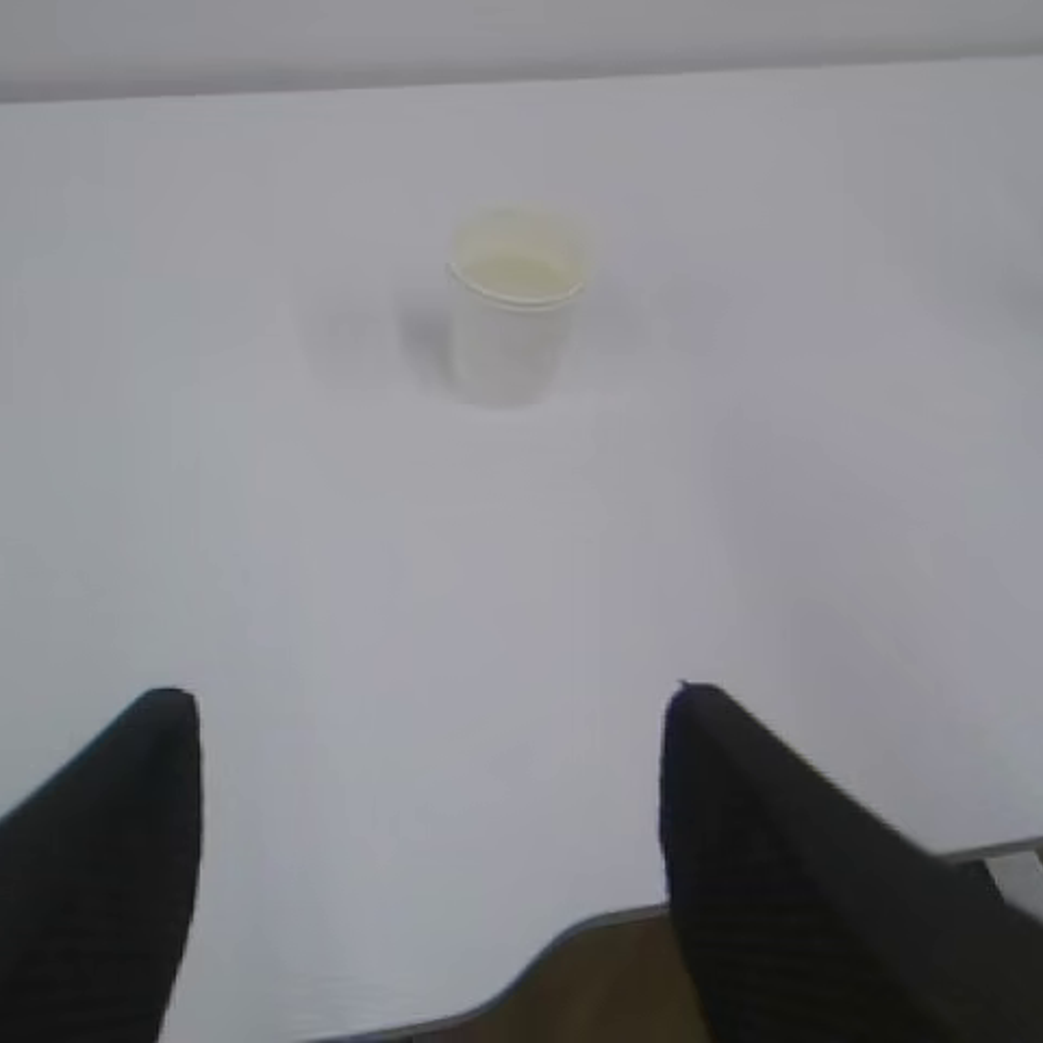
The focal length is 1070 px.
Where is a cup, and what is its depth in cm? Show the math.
Location: (516, 266)
Endpoints: (518, 209), (518, 405)
Apparent size = 405 - 209 = 196 px
True size: about 9.6 cm
Distance = focal length * true size / apparent size = 1070 * 9.6 / 196 = 52.4 cm
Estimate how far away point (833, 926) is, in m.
0.08
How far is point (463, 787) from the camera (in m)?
0.41
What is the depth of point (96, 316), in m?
0.58
